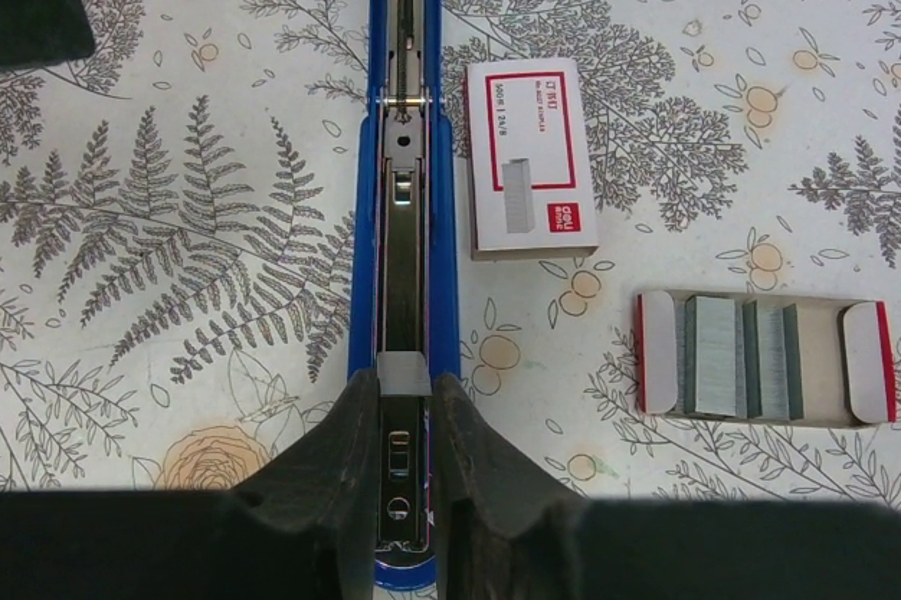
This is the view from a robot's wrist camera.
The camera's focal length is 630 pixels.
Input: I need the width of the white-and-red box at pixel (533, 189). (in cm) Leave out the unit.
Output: 3.8
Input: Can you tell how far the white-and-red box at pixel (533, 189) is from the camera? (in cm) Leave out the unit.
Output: 20.1
